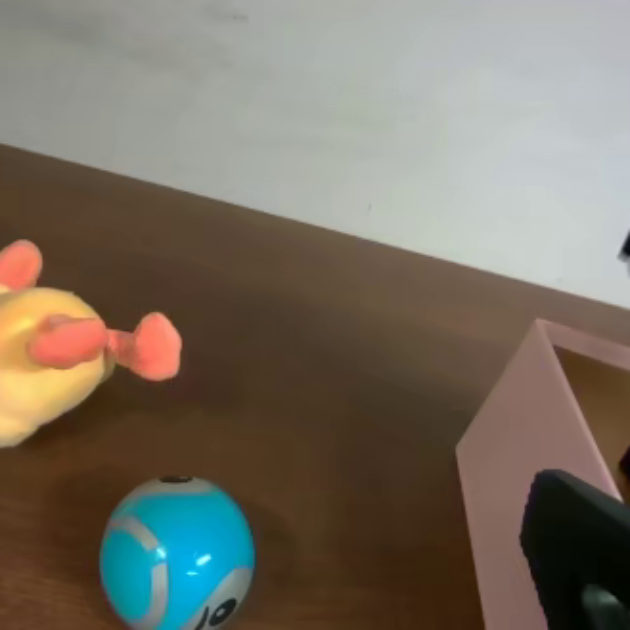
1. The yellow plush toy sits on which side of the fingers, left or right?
Left.
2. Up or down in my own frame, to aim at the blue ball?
Down.
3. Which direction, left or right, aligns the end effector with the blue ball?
Left.
